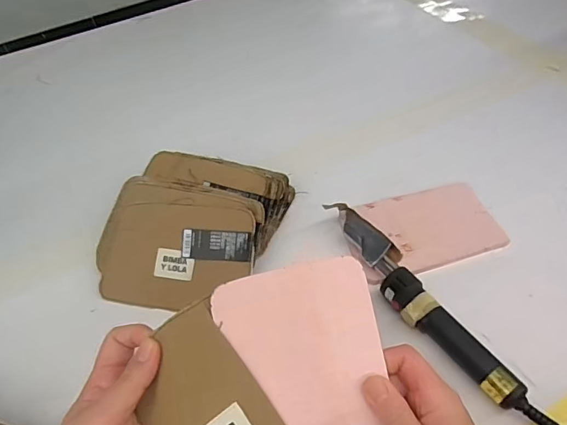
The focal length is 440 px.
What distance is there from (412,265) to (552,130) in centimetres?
34.5

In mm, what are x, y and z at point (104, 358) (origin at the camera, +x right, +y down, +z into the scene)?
(-132, 108, 323)

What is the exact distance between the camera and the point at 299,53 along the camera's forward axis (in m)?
0.944

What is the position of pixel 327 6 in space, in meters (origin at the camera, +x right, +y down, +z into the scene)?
(0.104, -0.490, 1.040)

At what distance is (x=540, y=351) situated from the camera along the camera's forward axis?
432mm

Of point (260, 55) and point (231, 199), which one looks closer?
point (231, 199)

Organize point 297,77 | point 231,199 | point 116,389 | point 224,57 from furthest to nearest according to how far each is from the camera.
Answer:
point 224,57, point 297,77, point 231,199, point 116,389

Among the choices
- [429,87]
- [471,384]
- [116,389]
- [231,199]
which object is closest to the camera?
[116,389]

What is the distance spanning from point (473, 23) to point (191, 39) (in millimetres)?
640

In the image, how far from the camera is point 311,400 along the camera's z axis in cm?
31.0

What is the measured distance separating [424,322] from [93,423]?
310 millimetres

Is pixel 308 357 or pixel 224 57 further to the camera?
pixel 224 57

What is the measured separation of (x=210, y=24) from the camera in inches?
42.42

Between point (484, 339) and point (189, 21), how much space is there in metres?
1.010

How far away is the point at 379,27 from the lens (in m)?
0.931

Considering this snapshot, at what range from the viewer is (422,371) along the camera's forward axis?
12.19 inches

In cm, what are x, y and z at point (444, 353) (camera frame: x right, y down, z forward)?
(15.8, 13.9, 42.9)

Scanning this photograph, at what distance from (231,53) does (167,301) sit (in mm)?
669

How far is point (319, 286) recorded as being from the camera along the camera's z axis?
1.056ft

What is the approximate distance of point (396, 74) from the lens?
0.814 metres

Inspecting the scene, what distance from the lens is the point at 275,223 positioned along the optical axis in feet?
1.828

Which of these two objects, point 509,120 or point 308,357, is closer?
point 308,357

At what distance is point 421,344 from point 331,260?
18.4 cm
